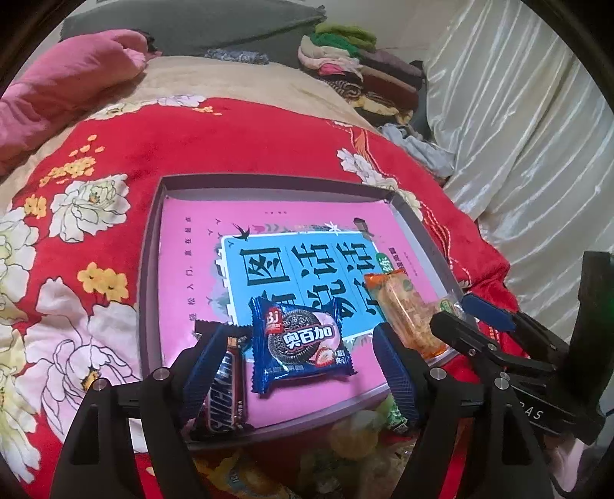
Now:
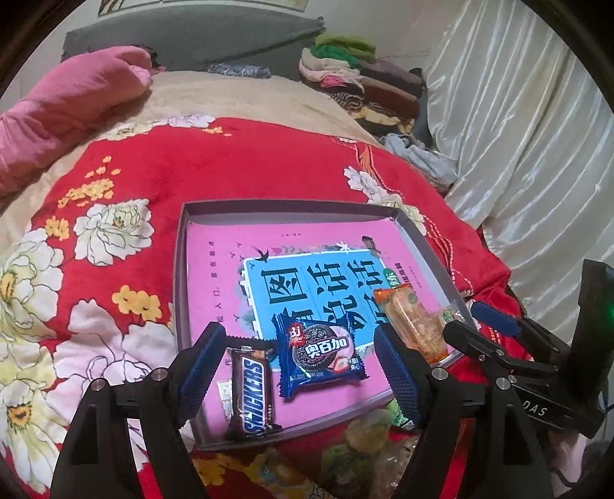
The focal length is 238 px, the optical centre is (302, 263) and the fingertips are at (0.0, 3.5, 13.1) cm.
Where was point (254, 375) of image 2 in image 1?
[223, 366]
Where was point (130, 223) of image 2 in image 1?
[106, 198]
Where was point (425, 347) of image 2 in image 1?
[420, 340]
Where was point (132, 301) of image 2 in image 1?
[98, 280]
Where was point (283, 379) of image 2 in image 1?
[256, 371]
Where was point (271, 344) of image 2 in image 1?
[245, 331]
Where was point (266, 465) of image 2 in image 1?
[234, 470]
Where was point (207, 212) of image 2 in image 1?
[186, 186]
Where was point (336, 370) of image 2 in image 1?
[319, 363]
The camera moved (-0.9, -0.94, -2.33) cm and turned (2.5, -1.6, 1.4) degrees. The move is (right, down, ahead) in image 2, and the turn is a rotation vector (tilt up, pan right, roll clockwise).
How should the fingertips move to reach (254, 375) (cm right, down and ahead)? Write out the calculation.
In image 1: (223, 366)
Lens distortion: too large to triangulate
Estimated depth ≈ 15.1 cm
Right of the camera ≈ -3.4 cm
Down from the camera ≈ 7.9 cm
From the fingertips = (right, down, depth) - fingertips = (-3.4, 7.9, 15.1) - (0.0, 3.5, 13.1) = (-3.4, 4.4, 2.0) cm
Would closing now pinch that exact spot? no
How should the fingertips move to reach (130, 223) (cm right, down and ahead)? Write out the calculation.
In image 1: (106, 198)
Lens distortion: too large to triangulate
Estimated depth ≈ 19.7 cm
Right of the camera ≈ -17.8 cm
Down from the camera ≈ -4.1 cm
From the fingertips = (right, down, depth) - fingertips = (-17.8, -4.1, 19.7) - (0.0, 3.5, 13.1) = (-17.8, -7.6, 6.6) cm
Would closing now pinch that exact spot? no
